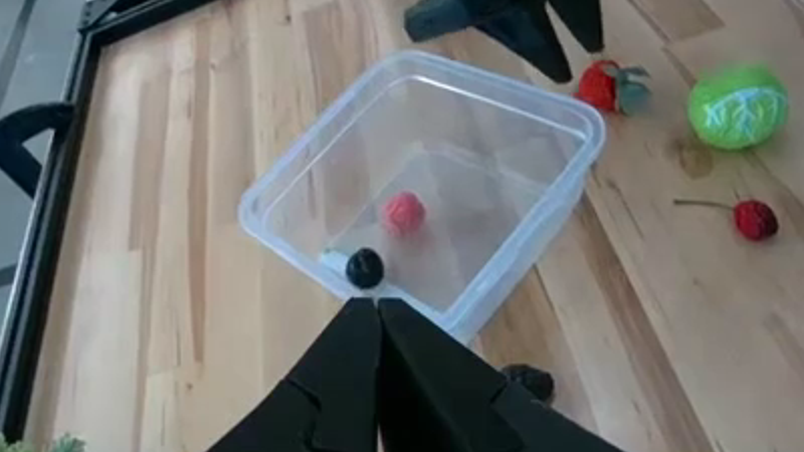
With zero at the image's left edge, would a horizontal ruler reading at the bright green ball exceed one at the dark berry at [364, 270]?
=> yes
Which side of the bright green ball, right or left from the camera's view, can a gripper come in from sideways with no risk of bumping the dark berry?
=> right
